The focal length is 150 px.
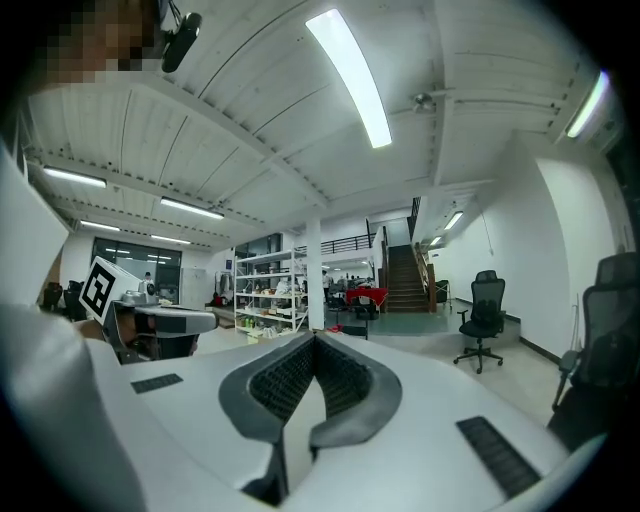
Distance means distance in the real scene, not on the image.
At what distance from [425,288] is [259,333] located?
471.5cm

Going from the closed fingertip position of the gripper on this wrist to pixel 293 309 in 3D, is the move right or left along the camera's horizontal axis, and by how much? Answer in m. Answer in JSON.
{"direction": "left", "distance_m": 0.405}

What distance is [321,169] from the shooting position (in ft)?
6.793

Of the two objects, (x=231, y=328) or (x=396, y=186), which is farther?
(x=231, y=328)

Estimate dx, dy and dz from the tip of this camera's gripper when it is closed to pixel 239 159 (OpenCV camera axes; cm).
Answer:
(-105.5, -143.1, 160.3)

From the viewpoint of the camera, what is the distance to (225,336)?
3.048 metres

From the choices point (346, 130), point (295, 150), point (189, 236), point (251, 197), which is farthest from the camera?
point (189, 236)

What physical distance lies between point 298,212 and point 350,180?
1461mm

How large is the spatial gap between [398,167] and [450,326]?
286.2 centimetres

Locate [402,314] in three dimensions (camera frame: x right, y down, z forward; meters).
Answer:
(2.262, 1.446, 3.552)

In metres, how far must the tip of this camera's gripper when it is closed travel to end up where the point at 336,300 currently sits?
5.023

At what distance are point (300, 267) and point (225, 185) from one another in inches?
81.38

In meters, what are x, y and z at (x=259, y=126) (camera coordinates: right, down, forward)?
(-0.628, -1.461, 1.270)

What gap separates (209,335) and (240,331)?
0.788m

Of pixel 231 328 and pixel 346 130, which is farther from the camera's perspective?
pixel 231 328

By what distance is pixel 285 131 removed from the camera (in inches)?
54.55

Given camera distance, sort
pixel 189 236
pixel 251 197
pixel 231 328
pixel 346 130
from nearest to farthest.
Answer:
pixel 346 130 → pixel 251 197 → pixel 231 328 → pixel 189 236

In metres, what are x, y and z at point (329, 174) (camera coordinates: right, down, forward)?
(0.197, -1.351, 2.190)

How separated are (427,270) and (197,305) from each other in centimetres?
780.2

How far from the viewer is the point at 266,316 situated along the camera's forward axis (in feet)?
9.355

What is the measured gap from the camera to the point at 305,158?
183.0cm

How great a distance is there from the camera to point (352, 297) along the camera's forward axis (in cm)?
351.6

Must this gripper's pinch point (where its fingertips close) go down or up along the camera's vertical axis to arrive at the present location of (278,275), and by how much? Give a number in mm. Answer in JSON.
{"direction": "down", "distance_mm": 250}

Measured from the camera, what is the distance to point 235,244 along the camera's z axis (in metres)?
4.774

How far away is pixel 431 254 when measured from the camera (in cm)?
498.1

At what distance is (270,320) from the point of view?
11.570 feet

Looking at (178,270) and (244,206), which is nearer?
(244,206)
